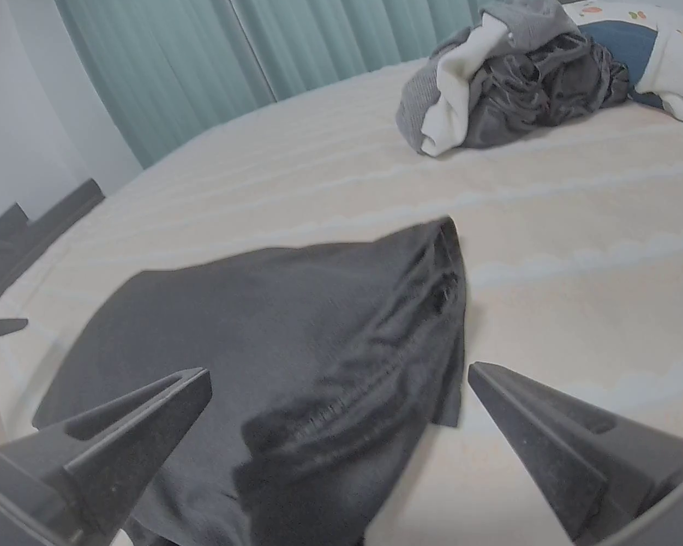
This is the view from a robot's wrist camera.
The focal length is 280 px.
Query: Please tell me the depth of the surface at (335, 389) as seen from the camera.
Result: That's 4.6 inches.
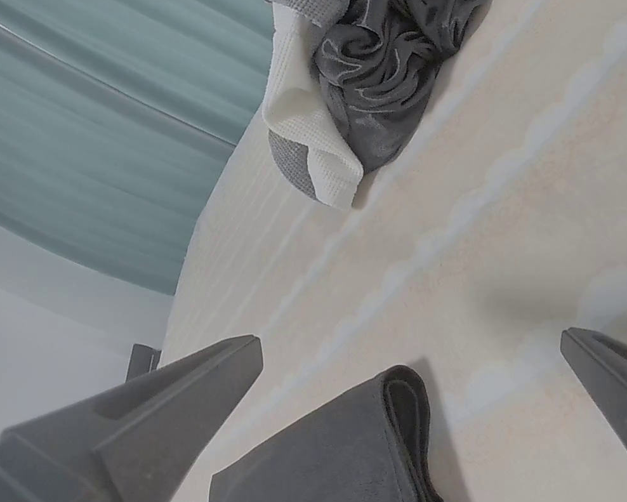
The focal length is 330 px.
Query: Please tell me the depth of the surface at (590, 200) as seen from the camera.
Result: That's 3.6 inches.
